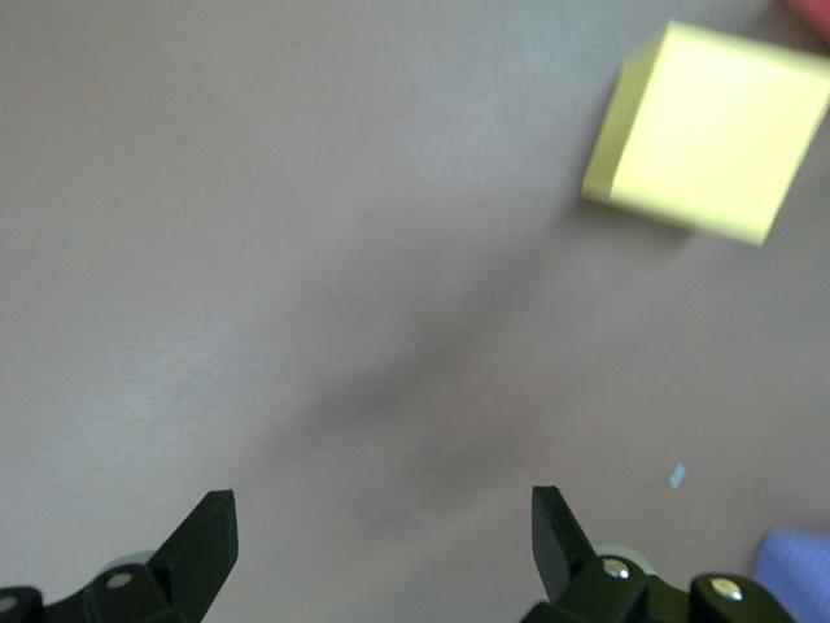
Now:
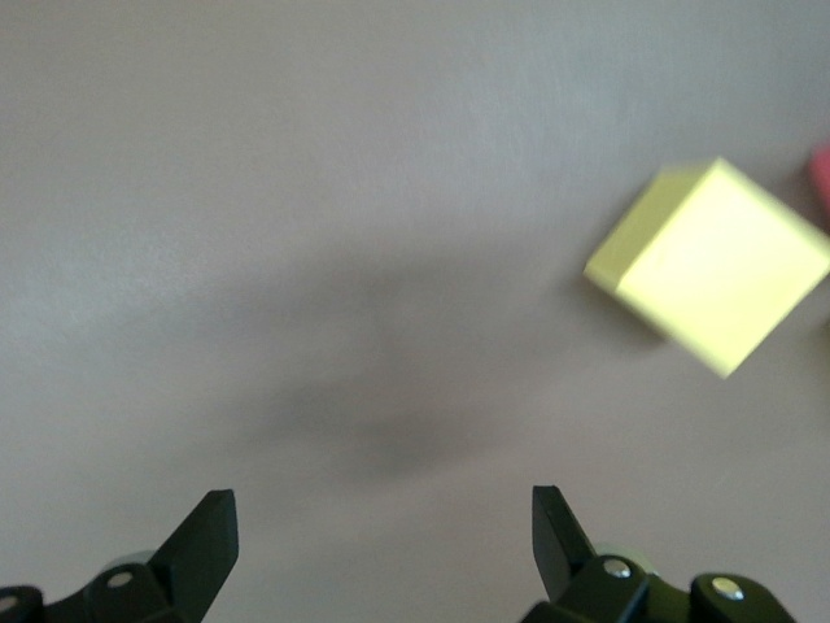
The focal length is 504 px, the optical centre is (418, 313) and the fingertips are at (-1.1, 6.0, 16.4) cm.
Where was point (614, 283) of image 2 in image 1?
[607, 191]
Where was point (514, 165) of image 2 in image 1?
[474, 115]
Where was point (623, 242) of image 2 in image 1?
[606, 146]
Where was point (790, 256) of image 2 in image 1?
[783, 89]
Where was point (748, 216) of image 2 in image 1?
[720, 68]
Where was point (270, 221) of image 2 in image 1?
[267, 255]
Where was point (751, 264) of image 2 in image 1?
[743, 115]
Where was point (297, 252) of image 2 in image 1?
[302, 274]
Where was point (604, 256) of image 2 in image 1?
[595, 168]
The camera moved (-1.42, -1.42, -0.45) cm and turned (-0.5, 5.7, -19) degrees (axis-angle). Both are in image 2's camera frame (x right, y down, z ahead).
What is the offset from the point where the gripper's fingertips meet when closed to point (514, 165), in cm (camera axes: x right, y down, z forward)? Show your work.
Same point in image 1: (474, 115)
Lens distortion: small
Without the rotation = (474, 115) rotated by (0.5, -5.7, 19) degrees = (486, 133)
Shift in y = 133 - 165 = -32 px
Pixels from centre = 133 - 313 = -180 px
Depth = (focal length * move down - pixels from centre * move ahead) / shift = (504 * (-1.42) - (-180) * (-0.45)) / (-32) = (-715.68 - 81) / (-32) = -796.68 / (-32) = 24.9 cm
Right of the camera = (x - centre x) * depth / focal length = (514 - 418) * 24.9 / 504 = 4.7 cm
Down from the camera = (y - centre y) * depth / focal length = (165 - 313) * 24.9 / 504 = -7.3 cm
From the fingertips = (right, down, depth) - fingertips = (4.7, -7.3, 24.9) - (-1.1, 6.0, 16.4) = (5.8, -13.3, 8.5) cm
Would the fingertips close on that exact spot? no
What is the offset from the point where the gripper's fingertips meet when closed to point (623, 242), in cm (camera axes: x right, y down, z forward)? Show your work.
Same point in image 1: (606, 146)
Lens distortion: small
Without the rotation = (606, 146) rotated by (0.5, -5.7, 19) degrees = (595, 207)
Shift in y = 207 - 242 = -35 px
Pixels from centre = 207 - 313 = -106 px
Depth = (focal length * move down - pixels from centre * move ahead) / shift = (504 * (-1.42) - (-106) * (-0.45)) / (-35) = (-715.68 - 47.7) / (-35) = -763.38 / (-35) = 21.8 cm
Right of the camera = (x - centre x) * depth / focal length = (623 - 418) * 21.8 / 504 = 8.9 cm
Down from the camera = (y - centre y) * depth / focal length = (242 - 313) * 21.8 / 504 = -3.1 cm
From the fingertips = (right, down, depth) - fingertips = (8.9, -3.1, 21.8) - (-1.1, 6.0, 16.4) = (10.0, -9.1, 5.4) cm
Would the fingertips close on that exact spot? no
